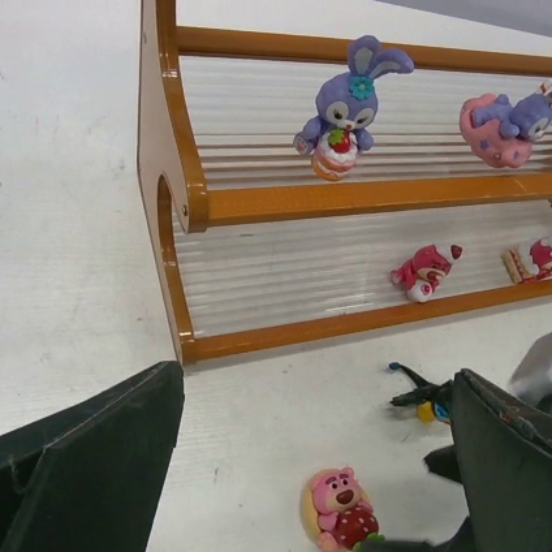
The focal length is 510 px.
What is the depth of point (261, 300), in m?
0.448
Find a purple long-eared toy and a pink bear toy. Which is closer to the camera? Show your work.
Purple long-eared toy: pixel (348, 100), depth ~ 28.6 cm
Pink bear toy: pixel (339, 520), depth ~ 36.9 cm
Depths: 28.6 < 36.9
Closer: purple long-eared toy
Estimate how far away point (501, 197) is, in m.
0.367
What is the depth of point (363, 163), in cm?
34.5
